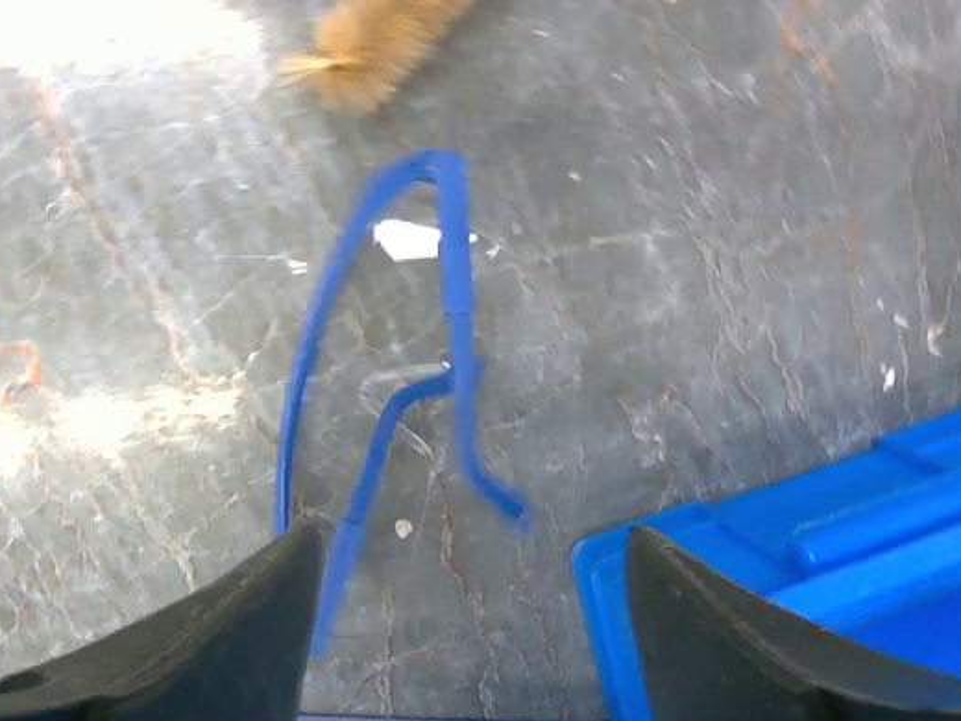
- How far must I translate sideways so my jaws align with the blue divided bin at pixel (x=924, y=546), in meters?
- 0.133 meters right
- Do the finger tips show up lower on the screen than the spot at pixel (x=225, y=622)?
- no
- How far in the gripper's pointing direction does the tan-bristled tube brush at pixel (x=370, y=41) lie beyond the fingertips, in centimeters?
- 13.1 centimeters
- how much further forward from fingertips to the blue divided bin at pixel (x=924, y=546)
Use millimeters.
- 33 millimeters
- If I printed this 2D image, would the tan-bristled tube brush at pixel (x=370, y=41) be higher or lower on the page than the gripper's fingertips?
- higher
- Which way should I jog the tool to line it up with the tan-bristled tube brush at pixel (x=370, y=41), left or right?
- left
